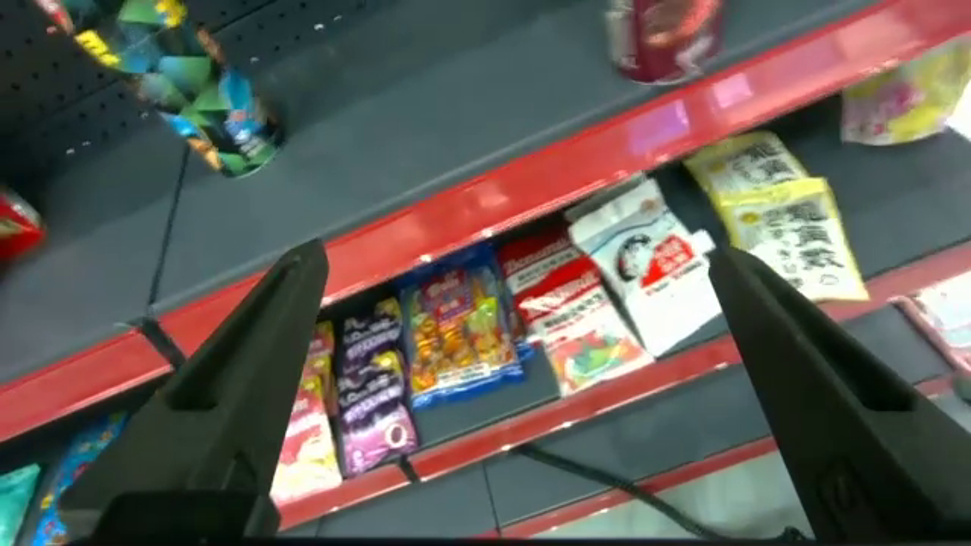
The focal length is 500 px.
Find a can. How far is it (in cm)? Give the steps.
Pixel: (662, 31)
Edges: (610, 42), (718, 42)
Size in the image = 718 − 610 = 108 px
True size ≈ 6.2 cm
Depth = focal length × true size ÷ size in the image = 500 × 6.2 ÷ 108 = 28.7 cm
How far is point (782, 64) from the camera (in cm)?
30.5
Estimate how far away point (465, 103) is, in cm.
37.1
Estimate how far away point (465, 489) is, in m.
1.005
